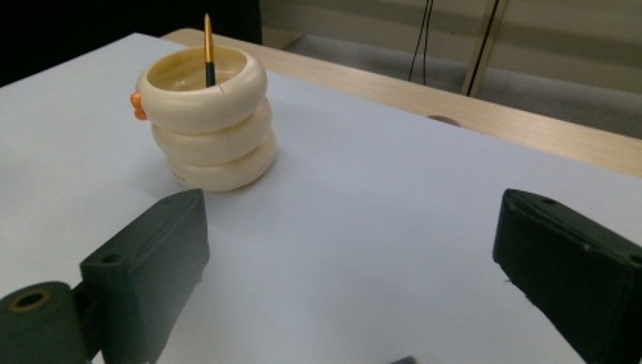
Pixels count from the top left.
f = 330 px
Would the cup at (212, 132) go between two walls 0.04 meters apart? nope
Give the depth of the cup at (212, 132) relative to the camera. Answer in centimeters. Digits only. 24.8
